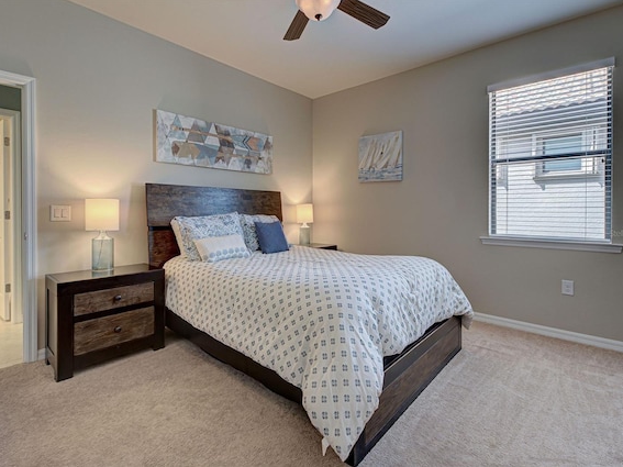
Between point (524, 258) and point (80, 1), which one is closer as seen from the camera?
point (80, 1)

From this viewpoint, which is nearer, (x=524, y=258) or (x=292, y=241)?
(x=524, y=258)

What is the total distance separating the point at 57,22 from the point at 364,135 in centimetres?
321

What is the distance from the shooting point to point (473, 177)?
136 inches

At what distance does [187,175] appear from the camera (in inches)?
132

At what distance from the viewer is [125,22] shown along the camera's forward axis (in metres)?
2.83

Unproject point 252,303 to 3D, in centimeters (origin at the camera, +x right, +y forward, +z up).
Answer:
(-36, 194, -42)

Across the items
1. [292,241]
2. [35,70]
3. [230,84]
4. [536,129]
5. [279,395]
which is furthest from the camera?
[292,241]

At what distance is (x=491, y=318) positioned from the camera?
3.40m

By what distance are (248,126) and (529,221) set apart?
3117 mm

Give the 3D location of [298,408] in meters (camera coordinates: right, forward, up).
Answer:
(-0.08, 1.88, -1.00)

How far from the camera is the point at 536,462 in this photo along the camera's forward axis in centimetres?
153

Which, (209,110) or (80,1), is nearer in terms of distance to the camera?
(80,1)

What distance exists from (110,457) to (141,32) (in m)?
3.28

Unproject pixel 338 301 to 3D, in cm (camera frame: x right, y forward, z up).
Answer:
(13, 161, -33)

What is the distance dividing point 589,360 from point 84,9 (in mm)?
4798

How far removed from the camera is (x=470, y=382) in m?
2.20

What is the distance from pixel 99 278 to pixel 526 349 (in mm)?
3330

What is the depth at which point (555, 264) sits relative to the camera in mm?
3053

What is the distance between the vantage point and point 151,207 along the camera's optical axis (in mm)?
2965

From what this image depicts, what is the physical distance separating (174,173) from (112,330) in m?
1.60

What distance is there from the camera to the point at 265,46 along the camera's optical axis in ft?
10.7

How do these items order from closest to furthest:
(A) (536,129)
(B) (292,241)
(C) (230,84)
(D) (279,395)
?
(D) (279,395) → (A) (536,129) → (C) (230,84) → (B) (292,241)
